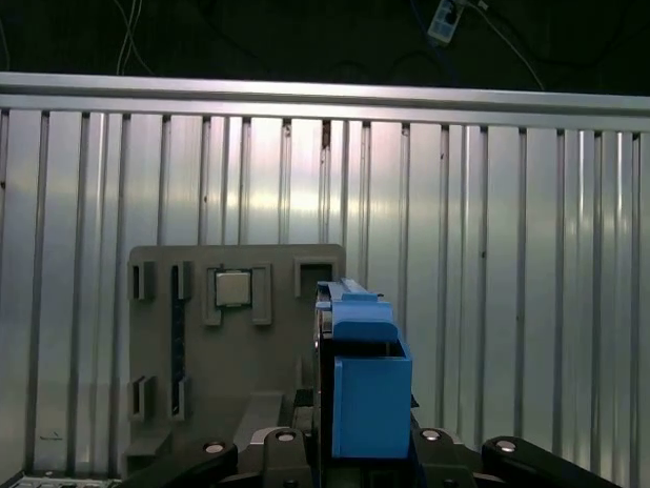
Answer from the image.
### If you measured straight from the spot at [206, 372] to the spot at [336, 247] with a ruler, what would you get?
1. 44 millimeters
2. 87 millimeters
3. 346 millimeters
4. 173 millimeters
4. 173 millimeters

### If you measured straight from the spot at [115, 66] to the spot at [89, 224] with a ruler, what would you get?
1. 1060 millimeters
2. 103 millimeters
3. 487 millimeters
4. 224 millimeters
1. 1060 millimeters

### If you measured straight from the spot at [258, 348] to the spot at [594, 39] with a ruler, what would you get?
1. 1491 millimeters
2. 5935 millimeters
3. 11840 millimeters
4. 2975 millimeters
1. 1491 millimeters

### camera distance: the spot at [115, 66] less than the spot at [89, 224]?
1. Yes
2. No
2. No

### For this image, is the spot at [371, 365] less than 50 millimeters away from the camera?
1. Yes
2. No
2. No

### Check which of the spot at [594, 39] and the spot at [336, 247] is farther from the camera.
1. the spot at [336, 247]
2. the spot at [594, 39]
2. the spot at [594, 39]

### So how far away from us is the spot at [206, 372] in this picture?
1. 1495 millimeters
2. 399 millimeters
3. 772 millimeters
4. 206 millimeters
2. 399 millimeters

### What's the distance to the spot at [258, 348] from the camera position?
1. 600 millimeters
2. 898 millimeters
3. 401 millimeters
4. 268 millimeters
3. 401 millimeters

